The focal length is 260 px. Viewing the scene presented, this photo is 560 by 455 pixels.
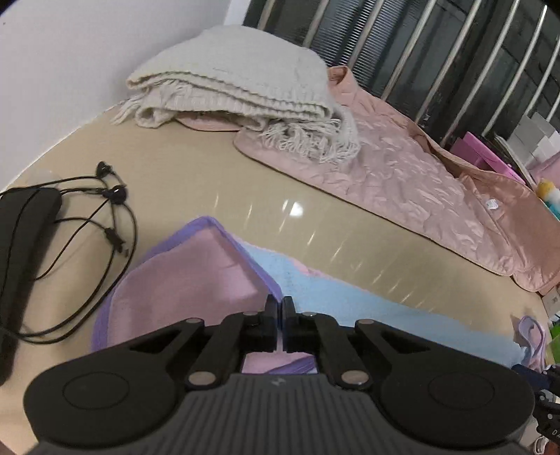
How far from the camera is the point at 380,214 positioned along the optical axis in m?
0.298

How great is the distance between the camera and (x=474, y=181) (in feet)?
1.777

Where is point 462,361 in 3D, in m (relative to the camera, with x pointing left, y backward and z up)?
(-0.054, -0.056, -0.036)

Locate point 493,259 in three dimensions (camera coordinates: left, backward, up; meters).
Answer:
(-0.365, -0.334, -0.038)

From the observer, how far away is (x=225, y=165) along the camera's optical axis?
274 millimetres

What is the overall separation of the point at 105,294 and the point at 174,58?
0.315 meters

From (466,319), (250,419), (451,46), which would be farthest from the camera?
(451,46)

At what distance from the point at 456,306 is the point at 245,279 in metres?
0.233

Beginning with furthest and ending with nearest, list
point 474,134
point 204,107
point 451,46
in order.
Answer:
point 474,134 > point 451,46 > point 204,107

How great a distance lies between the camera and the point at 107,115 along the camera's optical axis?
285 millimetres

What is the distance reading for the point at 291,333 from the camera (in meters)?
0.095

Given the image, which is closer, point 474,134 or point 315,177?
point 315,177

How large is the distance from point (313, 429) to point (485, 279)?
0.399m

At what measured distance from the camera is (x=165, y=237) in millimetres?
186

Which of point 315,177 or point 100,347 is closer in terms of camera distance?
point 100,347

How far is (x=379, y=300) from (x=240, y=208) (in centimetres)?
14.5

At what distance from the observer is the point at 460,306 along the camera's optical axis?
9.31 inches

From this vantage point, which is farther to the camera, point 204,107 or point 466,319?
point 204,107

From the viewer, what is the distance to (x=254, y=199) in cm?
25.0

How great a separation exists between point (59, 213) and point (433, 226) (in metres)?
0.428

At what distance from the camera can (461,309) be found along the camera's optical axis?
0.235m

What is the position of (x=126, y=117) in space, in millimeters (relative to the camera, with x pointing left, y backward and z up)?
(205, -282, 161)

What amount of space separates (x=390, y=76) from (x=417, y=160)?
12.26 inches
